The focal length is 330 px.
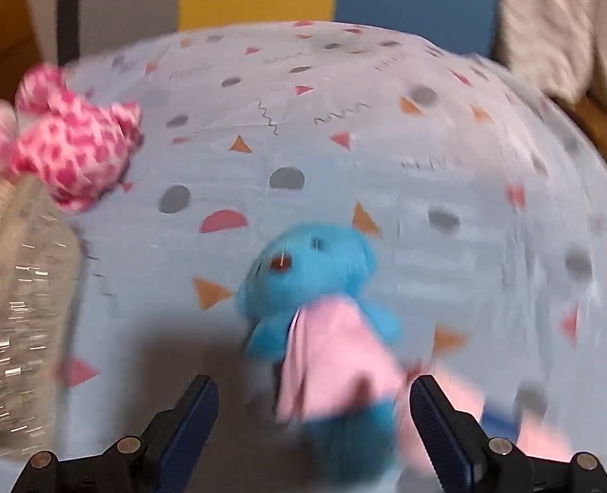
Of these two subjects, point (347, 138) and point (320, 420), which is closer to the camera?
point (320, 420)

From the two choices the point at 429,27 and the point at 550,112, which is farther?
the point at 429,27

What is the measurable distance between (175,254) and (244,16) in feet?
2.16

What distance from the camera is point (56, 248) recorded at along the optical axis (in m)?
0.18

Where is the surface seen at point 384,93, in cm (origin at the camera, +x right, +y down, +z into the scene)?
(9.0, -17.8, 34.0)

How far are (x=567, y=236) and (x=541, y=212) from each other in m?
0.04

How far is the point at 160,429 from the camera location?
0.07m

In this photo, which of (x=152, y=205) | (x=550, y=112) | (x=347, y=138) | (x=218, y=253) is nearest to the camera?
(x=218, y=253)

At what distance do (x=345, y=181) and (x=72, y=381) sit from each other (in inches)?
10.33

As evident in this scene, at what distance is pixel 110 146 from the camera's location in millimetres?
241

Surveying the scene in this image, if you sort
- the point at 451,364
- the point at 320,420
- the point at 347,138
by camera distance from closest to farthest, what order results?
1. the point at 320,420
2. the point at 451,364
3. the point at 347,138

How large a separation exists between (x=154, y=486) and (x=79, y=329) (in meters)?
0.18

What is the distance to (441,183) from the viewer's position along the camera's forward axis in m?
0.28

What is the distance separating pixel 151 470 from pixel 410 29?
0.80 m

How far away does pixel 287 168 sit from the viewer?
0.29 meters

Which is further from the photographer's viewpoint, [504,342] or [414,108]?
[414,108]

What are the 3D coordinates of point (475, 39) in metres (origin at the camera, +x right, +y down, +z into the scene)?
(0.381, -0.492, 0.569)

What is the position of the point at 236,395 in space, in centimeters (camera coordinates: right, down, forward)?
(-3.9, 8.5, 17.2)

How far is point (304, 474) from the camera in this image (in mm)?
145

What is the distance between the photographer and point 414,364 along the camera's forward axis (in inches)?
7.30

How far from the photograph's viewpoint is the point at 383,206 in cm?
26.2

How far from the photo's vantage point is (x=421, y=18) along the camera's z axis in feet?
1.84

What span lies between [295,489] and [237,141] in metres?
0.31
